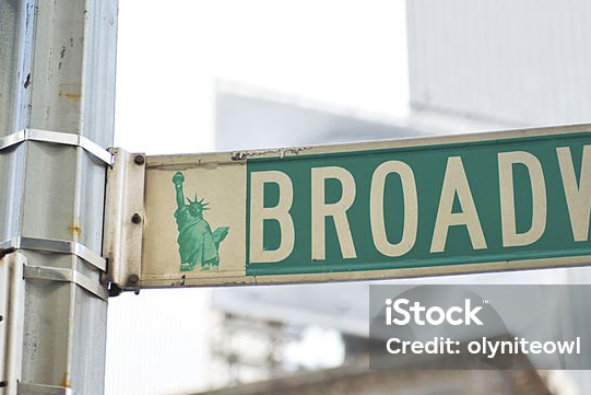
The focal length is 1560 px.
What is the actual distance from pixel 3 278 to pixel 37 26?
0.65 meters

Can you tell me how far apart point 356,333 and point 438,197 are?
63029 millimetres

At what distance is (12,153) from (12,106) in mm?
143

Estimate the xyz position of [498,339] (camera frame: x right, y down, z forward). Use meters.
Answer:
(7.71, 5.39, 59.48)

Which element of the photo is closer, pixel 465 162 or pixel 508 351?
pixel 465 162

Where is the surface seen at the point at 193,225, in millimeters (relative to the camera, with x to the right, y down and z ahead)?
(-230, 64, 3533)

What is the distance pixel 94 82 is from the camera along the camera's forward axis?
347cm

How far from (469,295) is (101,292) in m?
50.6

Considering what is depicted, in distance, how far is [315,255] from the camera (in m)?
3.52

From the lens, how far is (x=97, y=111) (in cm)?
345

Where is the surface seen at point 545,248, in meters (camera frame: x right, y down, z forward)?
(0.55, 0.11, 3.48)

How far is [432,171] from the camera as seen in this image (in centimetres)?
363

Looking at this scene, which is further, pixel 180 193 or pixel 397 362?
pixel 397 362

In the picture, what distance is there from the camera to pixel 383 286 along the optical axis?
1966 inches

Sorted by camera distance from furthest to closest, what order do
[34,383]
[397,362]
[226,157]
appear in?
[397,362], [226,157], [34,383]

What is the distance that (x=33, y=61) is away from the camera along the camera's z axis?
3.45 m

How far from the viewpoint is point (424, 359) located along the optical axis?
171ft

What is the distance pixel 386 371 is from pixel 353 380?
1.13m

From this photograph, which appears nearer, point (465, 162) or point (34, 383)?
point (34, 383)

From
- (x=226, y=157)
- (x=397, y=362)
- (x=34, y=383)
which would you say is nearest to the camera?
(x=34, y=383)

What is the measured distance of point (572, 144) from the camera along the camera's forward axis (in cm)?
361

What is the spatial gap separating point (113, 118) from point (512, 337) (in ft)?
193

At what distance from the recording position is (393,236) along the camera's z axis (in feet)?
11.6
